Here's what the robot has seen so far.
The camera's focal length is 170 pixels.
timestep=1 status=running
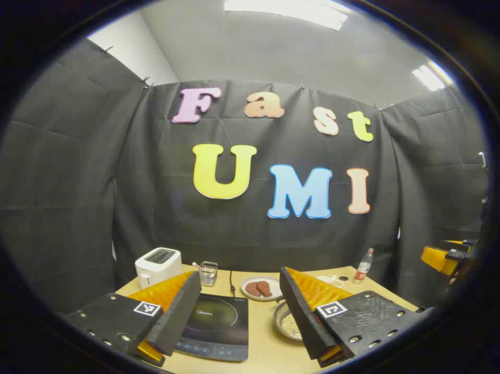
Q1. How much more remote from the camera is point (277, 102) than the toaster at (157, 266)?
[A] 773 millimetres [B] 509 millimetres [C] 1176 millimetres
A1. B

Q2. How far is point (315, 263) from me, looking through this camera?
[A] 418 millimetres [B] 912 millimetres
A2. B

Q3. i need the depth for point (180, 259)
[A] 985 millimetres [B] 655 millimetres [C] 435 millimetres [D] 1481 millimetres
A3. B

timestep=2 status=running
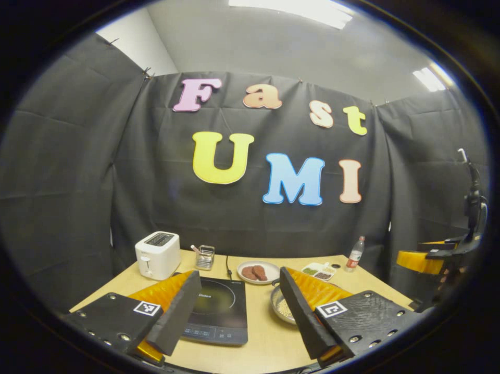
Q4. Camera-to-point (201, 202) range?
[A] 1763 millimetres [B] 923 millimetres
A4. B

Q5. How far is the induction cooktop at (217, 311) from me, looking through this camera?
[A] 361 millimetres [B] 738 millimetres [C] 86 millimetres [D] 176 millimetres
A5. A

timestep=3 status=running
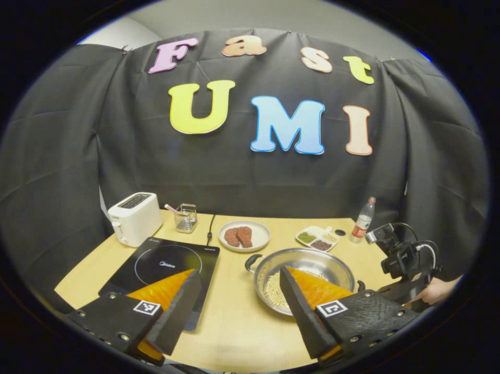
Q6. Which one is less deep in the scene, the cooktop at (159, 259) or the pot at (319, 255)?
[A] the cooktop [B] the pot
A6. A

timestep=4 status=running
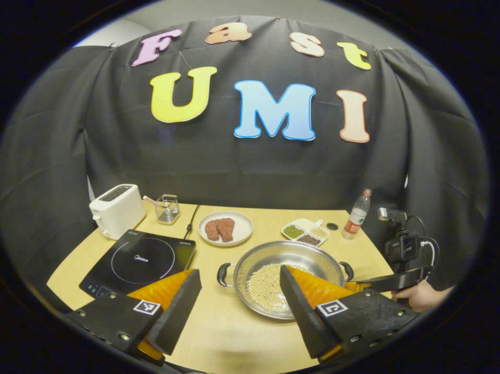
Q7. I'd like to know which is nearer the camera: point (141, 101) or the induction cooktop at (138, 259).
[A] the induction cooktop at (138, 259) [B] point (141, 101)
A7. A

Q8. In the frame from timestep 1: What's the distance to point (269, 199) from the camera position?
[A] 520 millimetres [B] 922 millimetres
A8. B

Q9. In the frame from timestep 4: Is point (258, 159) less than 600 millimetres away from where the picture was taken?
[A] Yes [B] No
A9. B

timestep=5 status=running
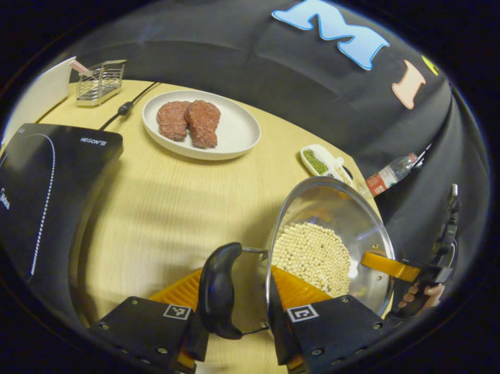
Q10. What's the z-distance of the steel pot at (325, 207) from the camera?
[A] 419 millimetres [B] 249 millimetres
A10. B

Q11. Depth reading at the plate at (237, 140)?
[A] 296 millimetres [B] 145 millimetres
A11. A

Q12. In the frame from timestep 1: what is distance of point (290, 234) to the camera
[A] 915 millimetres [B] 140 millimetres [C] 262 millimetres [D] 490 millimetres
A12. A

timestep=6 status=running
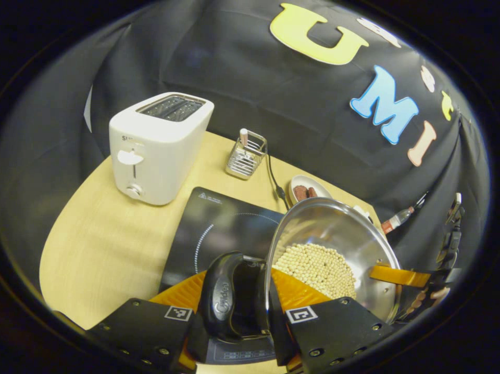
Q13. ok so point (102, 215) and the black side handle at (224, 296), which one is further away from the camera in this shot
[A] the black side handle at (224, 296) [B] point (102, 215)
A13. B

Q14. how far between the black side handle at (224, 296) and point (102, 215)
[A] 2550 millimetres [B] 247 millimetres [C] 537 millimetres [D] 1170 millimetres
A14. B

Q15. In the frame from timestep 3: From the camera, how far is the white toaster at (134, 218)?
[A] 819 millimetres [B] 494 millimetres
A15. B

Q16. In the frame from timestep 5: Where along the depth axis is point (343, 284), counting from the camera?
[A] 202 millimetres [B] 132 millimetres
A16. A

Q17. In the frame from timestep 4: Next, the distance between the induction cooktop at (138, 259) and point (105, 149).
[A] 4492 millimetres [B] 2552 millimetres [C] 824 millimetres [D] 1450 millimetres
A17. C

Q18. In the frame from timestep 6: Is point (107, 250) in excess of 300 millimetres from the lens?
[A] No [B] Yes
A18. A

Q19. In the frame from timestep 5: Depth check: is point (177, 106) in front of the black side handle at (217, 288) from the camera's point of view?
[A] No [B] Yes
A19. A

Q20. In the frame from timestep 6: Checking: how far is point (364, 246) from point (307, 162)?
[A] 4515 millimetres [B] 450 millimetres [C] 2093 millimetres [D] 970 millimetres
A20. B

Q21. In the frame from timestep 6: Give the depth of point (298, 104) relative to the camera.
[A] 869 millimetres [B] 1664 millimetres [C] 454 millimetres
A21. C

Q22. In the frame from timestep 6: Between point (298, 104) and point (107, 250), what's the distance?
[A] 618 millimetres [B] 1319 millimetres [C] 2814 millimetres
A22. A

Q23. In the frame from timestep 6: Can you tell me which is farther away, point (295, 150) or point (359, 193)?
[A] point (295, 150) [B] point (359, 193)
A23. B

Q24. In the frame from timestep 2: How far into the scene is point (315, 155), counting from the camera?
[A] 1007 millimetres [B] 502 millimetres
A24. A

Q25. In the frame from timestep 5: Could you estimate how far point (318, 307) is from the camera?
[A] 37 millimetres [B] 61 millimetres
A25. B

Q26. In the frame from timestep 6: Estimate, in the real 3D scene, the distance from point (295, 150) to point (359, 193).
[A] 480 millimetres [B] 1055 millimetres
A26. A

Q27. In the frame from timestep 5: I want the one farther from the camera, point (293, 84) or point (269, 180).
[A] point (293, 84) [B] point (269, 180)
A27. A

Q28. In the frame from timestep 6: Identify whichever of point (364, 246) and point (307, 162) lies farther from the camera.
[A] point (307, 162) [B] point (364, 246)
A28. A

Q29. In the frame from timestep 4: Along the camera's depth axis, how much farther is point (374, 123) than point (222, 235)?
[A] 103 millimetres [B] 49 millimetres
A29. A

